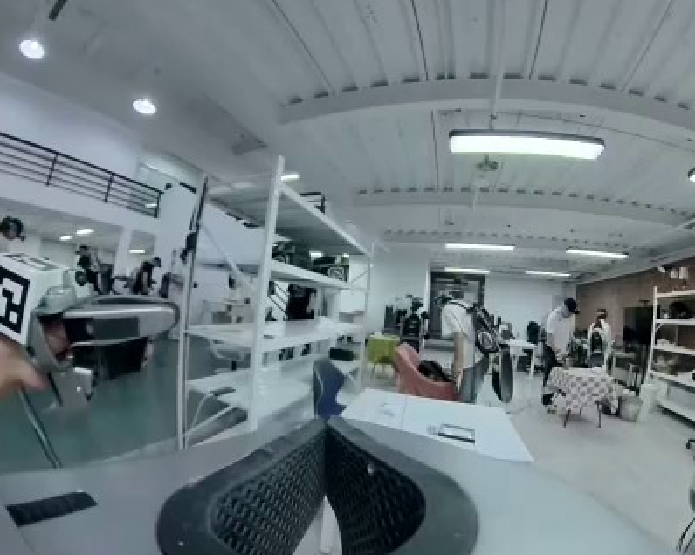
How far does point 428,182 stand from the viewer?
11.156 ft

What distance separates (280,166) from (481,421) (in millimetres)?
1671

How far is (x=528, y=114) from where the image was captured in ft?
5.96

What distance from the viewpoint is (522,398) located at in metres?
3.78

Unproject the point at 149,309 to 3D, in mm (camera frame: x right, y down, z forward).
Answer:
(-179, 28, 199)

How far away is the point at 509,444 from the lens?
89.6 centimetres

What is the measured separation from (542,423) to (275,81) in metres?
4.75

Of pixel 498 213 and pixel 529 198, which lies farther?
pixel 498 213

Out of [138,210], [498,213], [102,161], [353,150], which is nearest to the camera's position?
[353,150]

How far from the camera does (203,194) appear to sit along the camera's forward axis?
1.51 meters

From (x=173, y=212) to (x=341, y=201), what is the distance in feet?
20.61

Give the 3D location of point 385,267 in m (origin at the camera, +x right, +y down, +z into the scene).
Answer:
(0.930, -0.239, 6.503)

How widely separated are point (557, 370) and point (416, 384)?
2.31 metres

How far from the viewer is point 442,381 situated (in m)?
2.51

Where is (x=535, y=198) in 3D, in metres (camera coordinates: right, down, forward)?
(2.519, -1.077, 3.124)

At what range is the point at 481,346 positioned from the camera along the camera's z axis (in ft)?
6.96

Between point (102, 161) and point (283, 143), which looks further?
point (102, 161)

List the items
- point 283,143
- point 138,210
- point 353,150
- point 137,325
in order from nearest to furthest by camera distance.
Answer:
point 137,325
point 283,143
point 353,150
point 138,210

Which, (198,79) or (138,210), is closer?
(198,79)

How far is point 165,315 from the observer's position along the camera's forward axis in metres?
0.21

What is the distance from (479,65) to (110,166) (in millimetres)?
7971

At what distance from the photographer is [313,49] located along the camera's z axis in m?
1.51

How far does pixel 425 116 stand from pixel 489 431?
2386 millimetres
